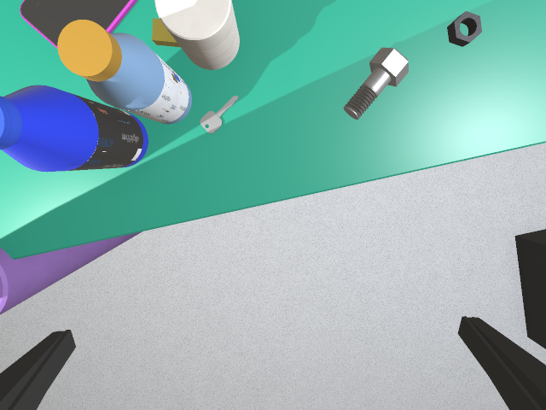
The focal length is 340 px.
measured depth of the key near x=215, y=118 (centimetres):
34.8
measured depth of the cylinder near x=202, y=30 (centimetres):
25.6
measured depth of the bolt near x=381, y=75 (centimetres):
32.4
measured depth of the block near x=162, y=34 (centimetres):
32.5
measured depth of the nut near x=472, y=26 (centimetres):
33.7
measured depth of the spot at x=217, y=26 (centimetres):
25.6
